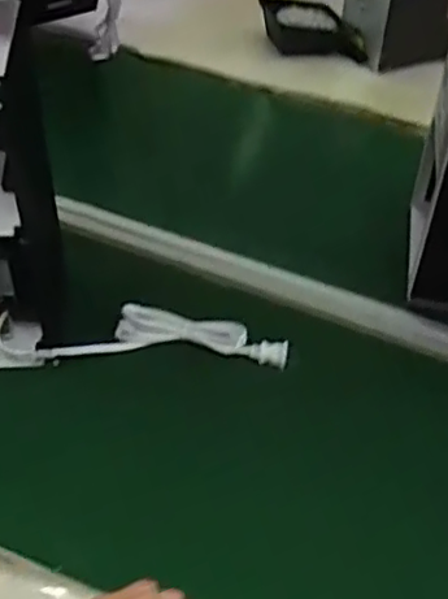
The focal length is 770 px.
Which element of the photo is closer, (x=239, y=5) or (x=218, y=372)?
(x=218, y=372)

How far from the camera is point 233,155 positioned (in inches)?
50.88

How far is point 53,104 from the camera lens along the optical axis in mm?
1176

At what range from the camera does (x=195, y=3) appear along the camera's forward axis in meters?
1.349

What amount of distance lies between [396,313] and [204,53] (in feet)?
2.186

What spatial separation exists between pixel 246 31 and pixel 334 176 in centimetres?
29.5

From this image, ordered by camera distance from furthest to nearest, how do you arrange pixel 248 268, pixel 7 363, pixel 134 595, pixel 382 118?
pixel 382 118, pixel 248 268, pixel 7 363, pixel 134 595

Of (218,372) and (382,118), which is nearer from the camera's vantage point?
(218,372)

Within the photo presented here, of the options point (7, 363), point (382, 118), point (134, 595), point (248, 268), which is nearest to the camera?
point (134, 595)

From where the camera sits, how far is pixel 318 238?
135.7 cm

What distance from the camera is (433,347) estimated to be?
3.027 ft

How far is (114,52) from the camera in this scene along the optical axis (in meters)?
1.315

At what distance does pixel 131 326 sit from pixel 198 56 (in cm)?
66.2

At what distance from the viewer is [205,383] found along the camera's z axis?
33.98 inches

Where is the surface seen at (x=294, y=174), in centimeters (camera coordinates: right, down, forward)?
(12.0, -21.2, 131.8)

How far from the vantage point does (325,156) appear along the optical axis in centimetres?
130.1

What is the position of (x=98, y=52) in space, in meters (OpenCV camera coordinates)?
(-0.205, -0.405, 1.306)

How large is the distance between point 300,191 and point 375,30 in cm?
30.1

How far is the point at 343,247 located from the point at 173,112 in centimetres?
36.7

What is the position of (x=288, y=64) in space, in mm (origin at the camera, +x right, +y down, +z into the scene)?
(115, -412, 1366)

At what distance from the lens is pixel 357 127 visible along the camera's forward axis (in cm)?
126.4

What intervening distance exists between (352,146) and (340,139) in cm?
2.2

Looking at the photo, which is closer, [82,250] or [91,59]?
[82,250]
